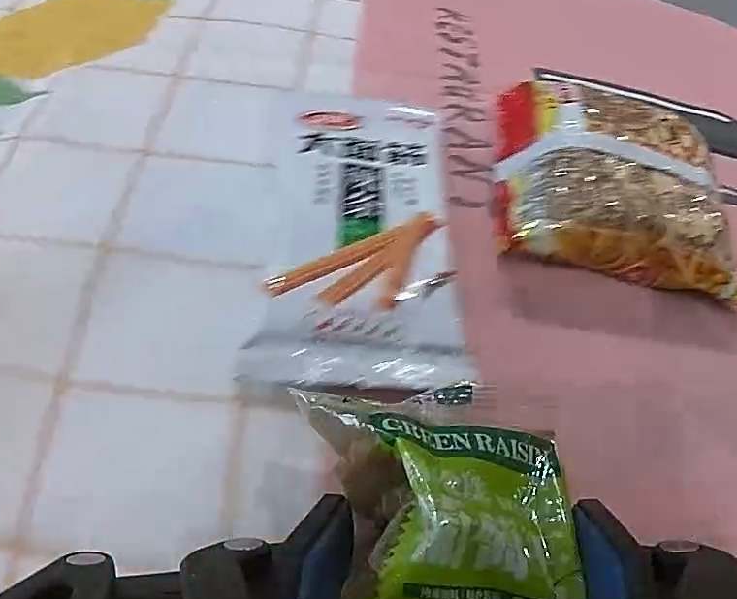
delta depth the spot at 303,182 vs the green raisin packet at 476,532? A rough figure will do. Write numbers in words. eleven centimetres
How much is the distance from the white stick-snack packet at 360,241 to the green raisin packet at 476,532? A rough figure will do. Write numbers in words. twelve centimetres
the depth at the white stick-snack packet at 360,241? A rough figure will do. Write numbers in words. twenty-three centimetres
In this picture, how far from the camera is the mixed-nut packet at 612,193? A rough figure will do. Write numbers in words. twenty-two centimetres
